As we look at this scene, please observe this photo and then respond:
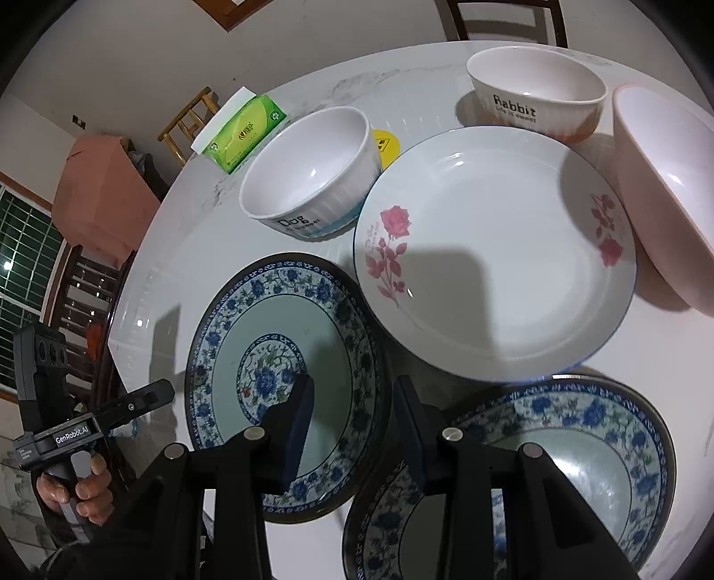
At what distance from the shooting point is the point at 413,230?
174 millimetres

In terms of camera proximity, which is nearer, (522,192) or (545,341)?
(545,341)

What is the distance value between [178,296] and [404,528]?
357mm

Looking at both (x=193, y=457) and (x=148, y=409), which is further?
(x=148, y=409)

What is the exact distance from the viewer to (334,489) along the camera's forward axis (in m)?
0.132

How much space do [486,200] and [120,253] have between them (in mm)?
2496

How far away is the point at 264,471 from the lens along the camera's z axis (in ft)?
0.205

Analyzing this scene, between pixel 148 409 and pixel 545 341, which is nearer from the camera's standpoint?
pixel 545 341

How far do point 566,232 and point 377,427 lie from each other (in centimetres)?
16.0

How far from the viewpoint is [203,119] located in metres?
1.059

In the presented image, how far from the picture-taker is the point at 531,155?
0.439 ft

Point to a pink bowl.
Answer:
(661, 178)

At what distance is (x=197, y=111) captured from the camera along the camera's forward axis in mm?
1007

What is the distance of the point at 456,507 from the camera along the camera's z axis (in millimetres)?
48

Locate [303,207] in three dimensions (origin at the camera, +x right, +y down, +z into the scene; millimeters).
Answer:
(-29, -60, 153)

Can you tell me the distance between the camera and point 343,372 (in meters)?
0.163

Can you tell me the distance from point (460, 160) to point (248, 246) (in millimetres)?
215

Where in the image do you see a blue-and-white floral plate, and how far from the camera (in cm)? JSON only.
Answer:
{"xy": [286, 338], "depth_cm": 19.5}

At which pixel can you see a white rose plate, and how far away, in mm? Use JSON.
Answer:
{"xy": [490, 268], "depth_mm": 149}

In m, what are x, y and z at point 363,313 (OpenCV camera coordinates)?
(0.006, 0.003, 0.155)
